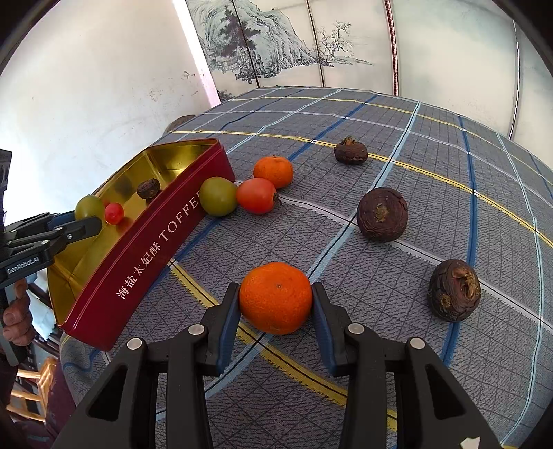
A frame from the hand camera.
Prompt: What's the distance from my viewpoint to the cloth @ (418, 305) (meters)?
Response: 0.105 m

Prompt: From the camera, how far is the orange @ (275, 297) (meters)?
Response: 0.100 m

Prompt: Does the gap between the lens and the red-orange tomato @ (258, 195) exceed 0.2 m?
Response: No

